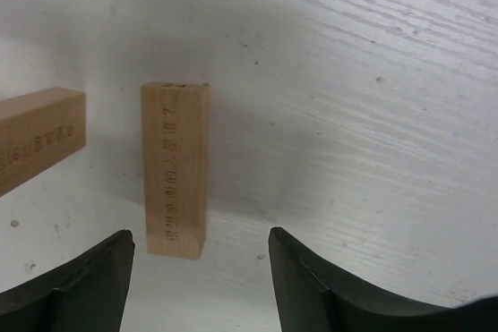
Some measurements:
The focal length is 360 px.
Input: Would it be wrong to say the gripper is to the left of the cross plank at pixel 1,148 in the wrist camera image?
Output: Yes.
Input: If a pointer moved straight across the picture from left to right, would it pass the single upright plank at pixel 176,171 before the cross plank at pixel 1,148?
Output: No.
